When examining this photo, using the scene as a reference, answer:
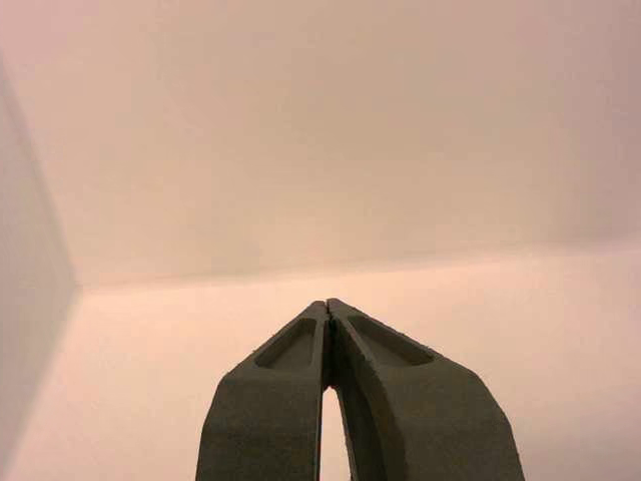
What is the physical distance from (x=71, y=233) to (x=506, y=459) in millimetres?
564

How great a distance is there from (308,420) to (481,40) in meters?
0.480

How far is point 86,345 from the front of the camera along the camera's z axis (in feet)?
1.558

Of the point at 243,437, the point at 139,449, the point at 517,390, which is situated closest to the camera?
the point at 243,437

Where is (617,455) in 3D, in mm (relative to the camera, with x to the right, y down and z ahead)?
(261, 189, 391)

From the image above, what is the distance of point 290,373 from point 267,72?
413 mm

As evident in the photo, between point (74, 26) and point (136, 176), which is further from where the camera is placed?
point (136, 176)

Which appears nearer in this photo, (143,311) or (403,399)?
(403,399)

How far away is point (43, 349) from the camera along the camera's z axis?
46.6 cm

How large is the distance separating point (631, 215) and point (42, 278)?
756 mm

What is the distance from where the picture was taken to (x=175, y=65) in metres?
0.432

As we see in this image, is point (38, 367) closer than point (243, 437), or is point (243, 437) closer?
point (243, 437)

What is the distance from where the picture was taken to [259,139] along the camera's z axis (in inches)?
19.05

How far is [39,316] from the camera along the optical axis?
48.4 centimetres

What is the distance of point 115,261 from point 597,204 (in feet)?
2.084

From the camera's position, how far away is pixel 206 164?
1.616 feet

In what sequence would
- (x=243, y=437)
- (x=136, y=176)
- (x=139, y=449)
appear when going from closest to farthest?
1. (x=243, y=437)
2. (x=139, y=449)
3. (x=136, y=176)

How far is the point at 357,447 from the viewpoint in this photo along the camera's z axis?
4.22 inches

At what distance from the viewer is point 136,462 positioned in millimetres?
379

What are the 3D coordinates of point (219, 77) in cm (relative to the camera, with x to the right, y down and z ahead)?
(-10.4, -16.8, 44.2)

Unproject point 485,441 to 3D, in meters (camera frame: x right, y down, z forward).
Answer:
(0.026, 0.032, 0.071)

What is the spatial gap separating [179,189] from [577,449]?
0.478 m

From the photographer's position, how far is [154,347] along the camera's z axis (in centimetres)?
47.5
